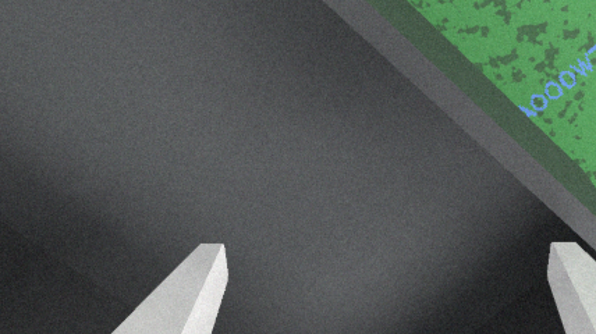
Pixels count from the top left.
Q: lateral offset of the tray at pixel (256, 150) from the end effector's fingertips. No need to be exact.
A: The lateral move that lines the hand up with the tray is 3 centimetres to the left.
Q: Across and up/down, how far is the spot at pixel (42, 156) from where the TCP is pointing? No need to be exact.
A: For a straight-on approach to the spot at pixel (42, 156), shift the end effector 8 centimetres to the left and 0 centimetres up.
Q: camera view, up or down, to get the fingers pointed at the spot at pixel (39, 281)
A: In the camera picture, the jaws need to travel toward the spot at pixel (39, 281) by going down.
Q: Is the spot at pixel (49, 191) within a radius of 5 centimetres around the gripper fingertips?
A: no
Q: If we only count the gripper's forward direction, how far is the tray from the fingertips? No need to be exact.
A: The fingertips would draw even with the tray after a forward move of 4 centimetres.
